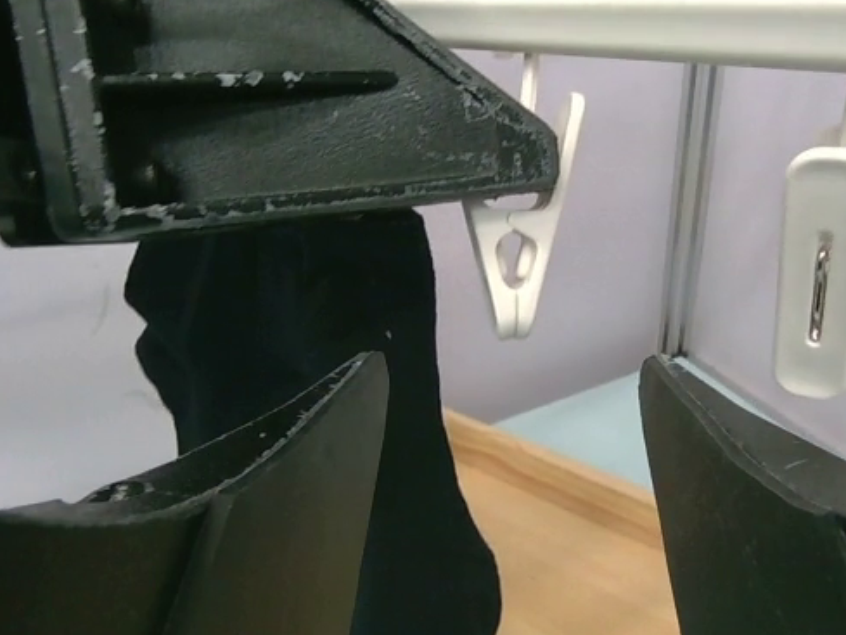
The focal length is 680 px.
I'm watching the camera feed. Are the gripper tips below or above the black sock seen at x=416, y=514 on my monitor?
above

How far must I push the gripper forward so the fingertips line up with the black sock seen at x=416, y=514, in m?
~0.006 m

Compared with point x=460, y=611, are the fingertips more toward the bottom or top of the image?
top

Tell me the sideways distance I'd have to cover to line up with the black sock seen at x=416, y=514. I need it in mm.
left 33 mm

